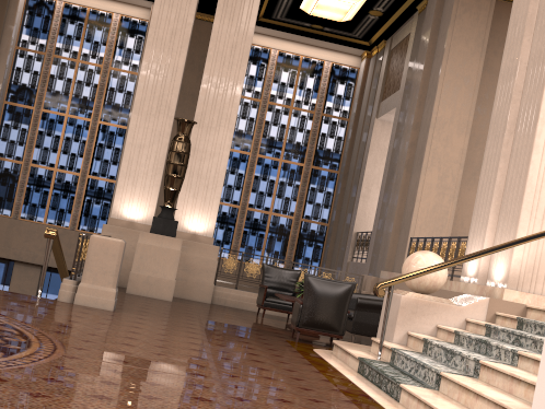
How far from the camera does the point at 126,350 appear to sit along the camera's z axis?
297 inches

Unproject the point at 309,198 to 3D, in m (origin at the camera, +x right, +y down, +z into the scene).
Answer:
(0.92, -0.14, 23.95)

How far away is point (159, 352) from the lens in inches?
308

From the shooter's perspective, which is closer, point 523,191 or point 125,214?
point 523,191

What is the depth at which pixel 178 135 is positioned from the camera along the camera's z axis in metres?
15.0

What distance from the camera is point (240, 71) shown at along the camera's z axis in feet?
54.1

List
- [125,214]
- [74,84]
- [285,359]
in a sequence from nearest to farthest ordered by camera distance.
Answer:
[285,359] → [125,214] → [74,84]

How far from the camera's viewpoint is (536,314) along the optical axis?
32.4 ft

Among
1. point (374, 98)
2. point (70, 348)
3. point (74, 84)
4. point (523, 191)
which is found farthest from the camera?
point (74, 84)

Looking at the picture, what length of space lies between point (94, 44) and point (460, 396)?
1831 centimetres

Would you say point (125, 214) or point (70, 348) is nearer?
point (70, 348)

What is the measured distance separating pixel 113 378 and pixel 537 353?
357cm

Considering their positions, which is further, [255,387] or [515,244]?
[515,244]

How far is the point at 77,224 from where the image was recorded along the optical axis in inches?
920

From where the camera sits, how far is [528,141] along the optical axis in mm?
10478

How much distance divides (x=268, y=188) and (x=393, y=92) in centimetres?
479

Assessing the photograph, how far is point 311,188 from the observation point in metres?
24.0

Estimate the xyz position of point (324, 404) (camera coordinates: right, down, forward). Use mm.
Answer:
(362, 1389, 6656)

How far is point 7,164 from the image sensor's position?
23297mm

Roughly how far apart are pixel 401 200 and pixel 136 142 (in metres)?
4.63

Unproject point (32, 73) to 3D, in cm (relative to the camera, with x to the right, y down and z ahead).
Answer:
(-574, -312, 2343)

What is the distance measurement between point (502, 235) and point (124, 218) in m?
7.50

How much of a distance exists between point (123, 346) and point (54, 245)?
3.94 m
